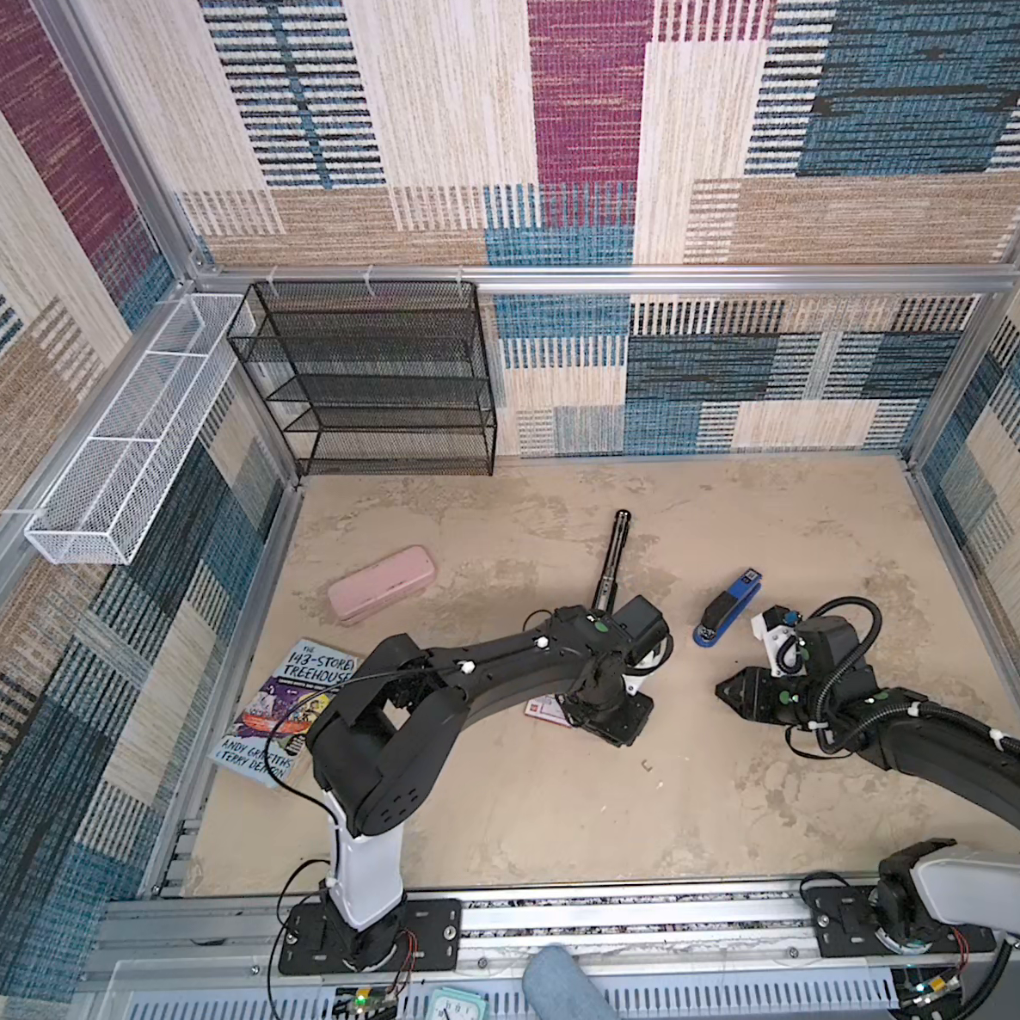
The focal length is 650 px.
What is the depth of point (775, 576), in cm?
107.0
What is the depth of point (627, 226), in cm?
93.5
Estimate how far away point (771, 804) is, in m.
0.845
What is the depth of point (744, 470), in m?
1.235
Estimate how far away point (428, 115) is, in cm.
80.8
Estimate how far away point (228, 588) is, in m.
1.050
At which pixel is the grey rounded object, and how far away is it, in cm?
(552, 968), 69.9 cm
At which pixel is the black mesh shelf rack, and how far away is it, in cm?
(365, 378), 112.7 cm
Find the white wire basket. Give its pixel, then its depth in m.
(104, 498), 0.719 m
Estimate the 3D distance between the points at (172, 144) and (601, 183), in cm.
54.9
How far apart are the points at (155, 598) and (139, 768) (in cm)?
21.5
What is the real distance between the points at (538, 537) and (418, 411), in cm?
32.2
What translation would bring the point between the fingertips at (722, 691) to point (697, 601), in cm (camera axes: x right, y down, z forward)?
-1.1, -10.7, 14.1
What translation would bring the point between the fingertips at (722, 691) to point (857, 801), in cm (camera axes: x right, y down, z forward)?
16.4, 12.9, -5.4
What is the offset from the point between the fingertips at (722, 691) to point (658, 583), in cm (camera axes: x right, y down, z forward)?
-7.0, -13.4, 16.4
